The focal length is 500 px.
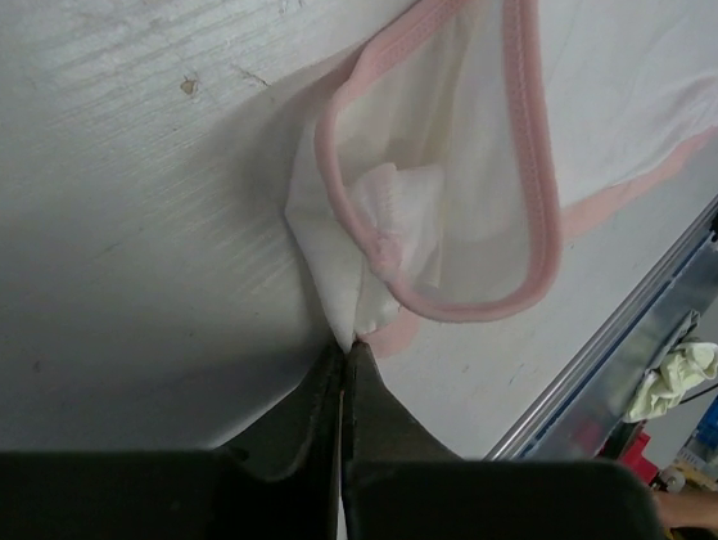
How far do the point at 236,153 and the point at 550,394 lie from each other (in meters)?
0.359

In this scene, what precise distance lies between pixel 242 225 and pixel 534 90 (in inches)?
2.68

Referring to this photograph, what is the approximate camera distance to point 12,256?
3.04 inches

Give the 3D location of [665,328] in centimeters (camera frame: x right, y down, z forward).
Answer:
(43.1, 8.2, 68.3)

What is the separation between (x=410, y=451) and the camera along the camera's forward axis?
0.074 m

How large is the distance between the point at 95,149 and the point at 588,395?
1.722 ft

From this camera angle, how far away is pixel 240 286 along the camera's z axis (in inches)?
4.40

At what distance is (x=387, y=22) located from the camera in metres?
0.102

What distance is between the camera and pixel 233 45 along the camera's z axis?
0.274 feet

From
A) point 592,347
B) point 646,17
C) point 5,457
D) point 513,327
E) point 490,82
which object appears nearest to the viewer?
point 5,457

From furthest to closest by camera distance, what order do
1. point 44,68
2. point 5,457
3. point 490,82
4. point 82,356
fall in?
point 490,82, point 82,356, point 44,68, point 5,457

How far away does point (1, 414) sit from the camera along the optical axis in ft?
0.293

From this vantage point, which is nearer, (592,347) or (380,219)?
(380,219)

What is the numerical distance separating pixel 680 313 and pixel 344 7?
78.1cm

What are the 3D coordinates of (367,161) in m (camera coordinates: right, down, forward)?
(0.002, -0.026, 0.118)

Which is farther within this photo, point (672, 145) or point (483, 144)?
point (672, 145)

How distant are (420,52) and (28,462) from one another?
0.344ft

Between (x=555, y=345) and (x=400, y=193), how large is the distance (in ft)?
0.856

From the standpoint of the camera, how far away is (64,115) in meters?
0.072

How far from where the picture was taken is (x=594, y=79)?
0.177 m

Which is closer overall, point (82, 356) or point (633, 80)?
point (82, 356)

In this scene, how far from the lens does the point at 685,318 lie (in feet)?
2.491

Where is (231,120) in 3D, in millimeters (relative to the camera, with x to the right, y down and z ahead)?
(-23, -27, 90)
